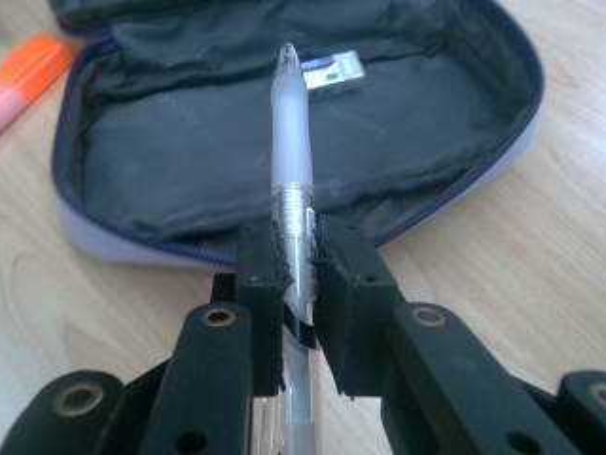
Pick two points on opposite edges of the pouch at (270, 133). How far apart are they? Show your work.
Actual span ≈ 18.6 cm
Opposite edges: (57, 133), (533, 133)
Apparent span = 533 − 57 = 476 px
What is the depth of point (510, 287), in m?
0.177
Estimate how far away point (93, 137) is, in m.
0.201
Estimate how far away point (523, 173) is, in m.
0.203
